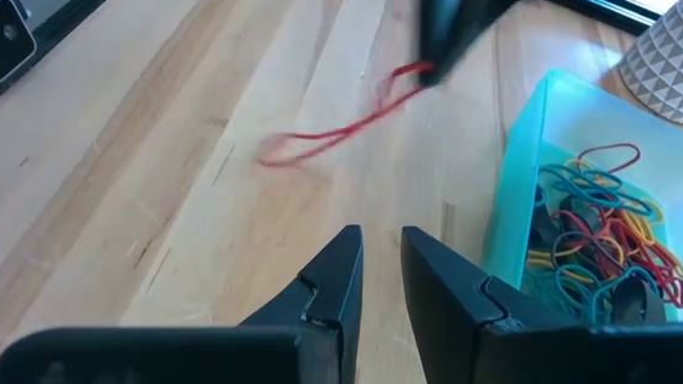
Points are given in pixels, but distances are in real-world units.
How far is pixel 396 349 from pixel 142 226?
0.171 metres

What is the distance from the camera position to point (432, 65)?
19.6 cm

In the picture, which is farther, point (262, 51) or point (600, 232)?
point (262, 51)

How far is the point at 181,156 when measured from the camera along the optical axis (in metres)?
0.275

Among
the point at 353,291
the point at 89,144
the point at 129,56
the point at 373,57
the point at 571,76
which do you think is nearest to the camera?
the point at 353,291

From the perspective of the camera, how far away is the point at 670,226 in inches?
14.14

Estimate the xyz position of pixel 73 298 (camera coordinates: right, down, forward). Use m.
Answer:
(-0.142, 0.056, 0.215)

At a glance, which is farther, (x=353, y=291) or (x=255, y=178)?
(x=255, y=178)

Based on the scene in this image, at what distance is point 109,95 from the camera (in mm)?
286

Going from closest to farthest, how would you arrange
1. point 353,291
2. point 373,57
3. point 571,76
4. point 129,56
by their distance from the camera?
1. point 353,291
2. point 129,56
3. point 571,76
4. point 373,57

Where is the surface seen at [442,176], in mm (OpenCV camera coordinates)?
(83, -13, 325)

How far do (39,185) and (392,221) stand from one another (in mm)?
225

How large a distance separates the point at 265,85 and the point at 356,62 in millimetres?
96

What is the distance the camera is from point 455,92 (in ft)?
1.272

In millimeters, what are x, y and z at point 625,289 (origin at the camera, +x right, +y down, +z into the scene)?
(187, 64, 256)

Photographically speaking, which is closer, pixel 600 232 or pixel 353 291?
pixel 353 291

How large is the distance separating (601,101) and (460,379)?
1.169ft

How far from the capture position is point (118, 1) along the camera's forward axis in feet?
1.110

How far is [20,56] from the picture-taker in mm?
266

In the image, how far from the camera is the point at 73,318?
0.689 feet

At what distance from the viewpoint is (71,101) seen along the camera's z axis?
27.7cm

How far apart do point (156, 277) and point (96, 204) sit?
6.1 centimetres

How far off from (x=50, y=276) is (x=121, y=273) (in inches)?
1.34
